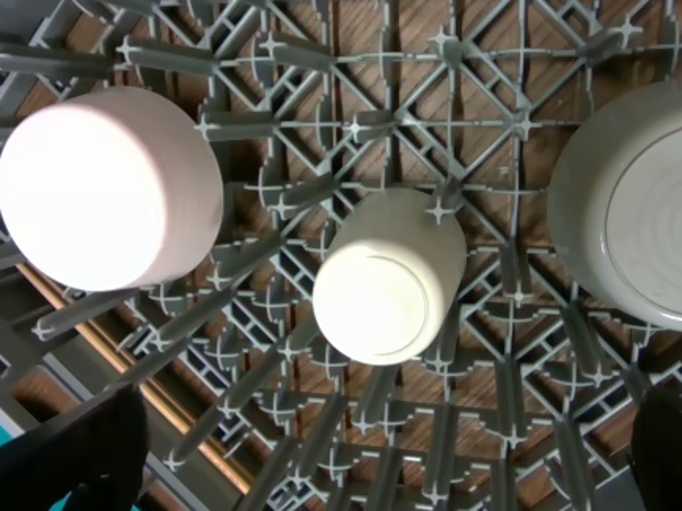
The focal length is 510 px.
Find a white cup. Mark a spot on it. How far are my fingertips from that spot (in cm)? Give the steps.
Where the fingertips would meet: pixel (387, 413), depth ~ 9.5 cm
White cup: pixel (107, 165), depth ~ 25.2 cm
Forward = object depth - fingertip depth = 25.2 - 9.5 = 15.7 cm
Right of the fingertips ~ -13.9 cm
Down from the fingertips ~ -6.5 cm
Total distance = sqrt(forward**2 + right**2 + down**2) = sqrt(15.7**2 + (-13.9)**2 + (-6.5)**2) = 22.0 cm
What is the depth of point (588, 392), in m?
0.316
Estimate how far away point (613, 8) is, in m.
0.271
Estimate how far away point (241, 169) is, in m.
0.330
